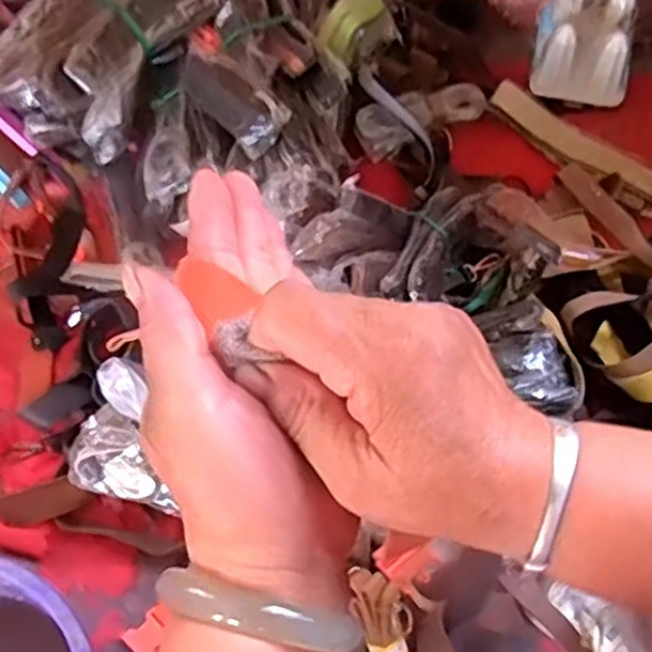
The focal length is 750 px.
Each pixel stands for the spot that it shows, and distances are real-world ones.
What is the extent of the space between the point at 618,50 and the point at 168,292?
84.9cm

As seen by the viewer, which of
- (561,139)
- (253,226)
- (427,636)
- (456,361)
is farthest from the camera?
(561,139)

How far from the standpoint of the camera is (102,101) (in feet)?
2.964

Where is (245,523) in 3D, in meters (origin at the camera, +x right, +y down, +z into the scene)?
(-0.026, 0.064, 0.240)

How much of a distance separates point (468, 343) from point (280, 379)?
0.218 feet

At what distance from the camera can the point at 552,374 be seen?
0.723 meters

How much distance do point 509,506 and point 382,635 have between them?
0.466m

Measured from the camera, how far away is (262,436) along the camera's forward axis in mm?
250

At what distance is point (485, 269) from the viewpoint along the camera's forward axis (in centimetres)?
83.6

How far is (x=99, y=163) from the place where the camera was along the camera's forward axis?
0.937 m

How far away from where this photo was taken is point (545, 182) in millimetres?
986

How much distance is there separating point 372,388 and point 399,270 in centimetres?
47.1

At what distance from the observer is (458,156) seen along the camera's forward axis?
1003mm

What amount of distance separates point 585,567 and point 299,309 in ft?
0.443

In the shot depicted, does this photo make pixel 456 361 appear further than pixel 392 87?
No

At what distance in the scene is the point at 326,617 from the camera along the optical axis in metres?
0.253

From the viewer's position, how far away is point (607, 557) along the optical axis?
0.819ft

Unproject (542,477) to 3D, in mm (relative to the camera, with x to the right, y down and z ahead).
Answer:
(75, 52, 247)

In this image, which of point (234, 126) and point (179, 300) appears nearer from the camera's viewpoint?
point (179, 300)

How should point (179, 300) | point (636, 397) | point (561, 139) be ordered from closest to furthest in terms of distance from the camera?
point (179, 300) → point (636, 397) → point (561, 139)

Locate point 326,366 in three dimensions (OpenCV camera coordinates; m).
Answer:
(0.001, 0.013, 0.239)

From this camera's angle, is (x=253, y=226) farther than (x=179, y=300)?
Yes

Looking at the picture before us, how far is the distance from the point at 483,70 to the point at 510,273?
0.374 metres
